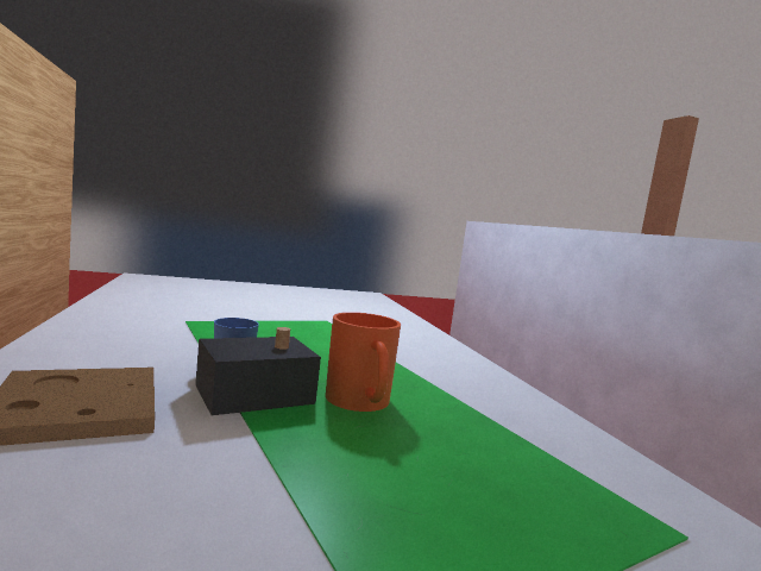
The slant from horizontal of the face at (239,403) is 90 deg.
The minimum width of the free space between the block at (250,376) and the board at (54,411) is 4 cm.
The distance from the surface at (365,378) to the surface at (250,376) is 12 cm.
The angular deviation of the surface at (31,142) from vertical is 0 deg.
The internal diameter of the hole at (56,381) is 4 cm.
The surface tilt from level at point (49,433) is 90 deg.
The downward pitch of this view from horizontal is 8 deg.
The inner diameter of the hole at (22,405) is 2 cm.
